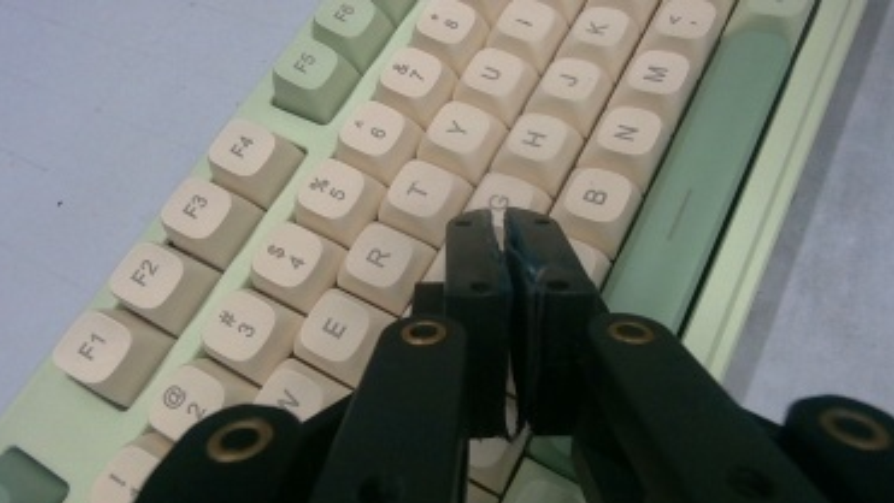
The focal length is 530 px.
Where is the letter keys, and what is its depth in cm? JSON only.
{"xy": [425, 200], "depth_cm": 12.2}
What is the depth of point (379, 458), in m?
0.05
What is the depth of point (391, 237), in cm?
12.0
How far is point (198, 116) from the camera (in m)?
0.19
